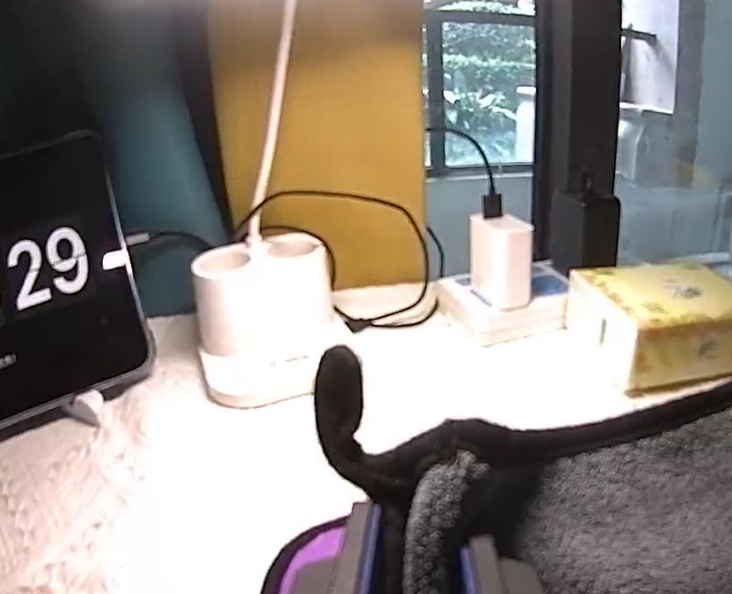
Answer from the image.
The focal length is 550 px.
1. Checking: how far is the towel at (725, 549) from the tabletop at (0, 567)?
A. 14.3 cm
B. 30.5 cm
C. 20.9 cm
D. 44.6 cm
B
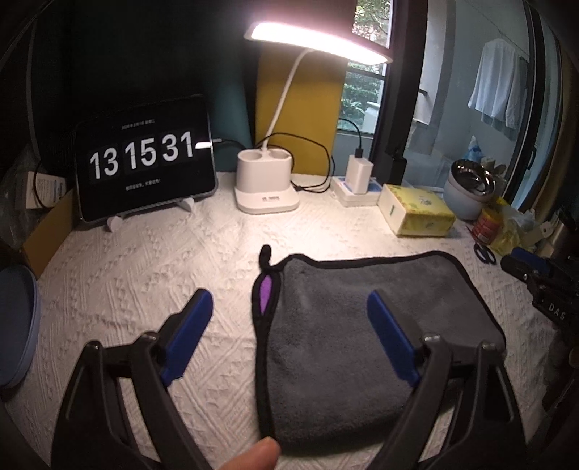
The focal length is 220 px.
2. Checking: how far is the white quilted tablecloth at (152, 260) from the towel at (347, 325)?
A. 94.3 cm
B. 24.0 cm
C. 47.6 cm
B
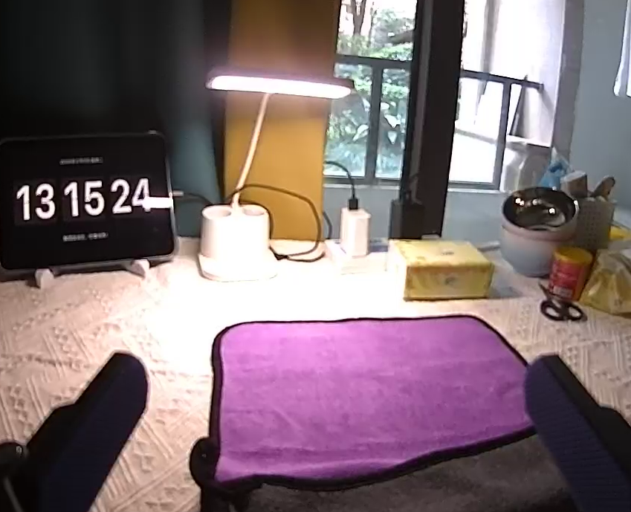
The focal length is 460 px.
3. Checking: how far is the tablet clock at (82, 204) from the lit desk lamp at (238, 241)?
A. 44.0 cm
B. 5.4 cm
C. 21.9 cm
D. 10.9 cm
C
